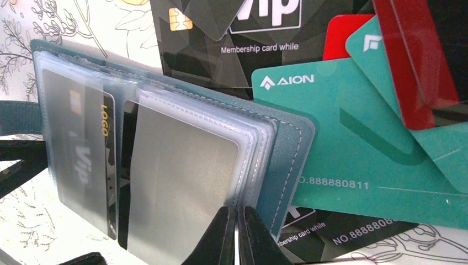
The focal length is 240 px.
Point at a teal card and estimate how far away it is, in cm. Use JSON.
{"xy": [372, 176], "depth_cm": 7.8}
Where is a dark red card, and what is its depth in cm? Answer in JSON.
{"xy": [431, 19], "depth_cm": 5.9}
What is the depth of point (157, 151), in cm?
9.9
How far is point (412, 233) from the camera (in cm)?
8.0
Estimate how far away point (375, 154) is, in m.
0.075
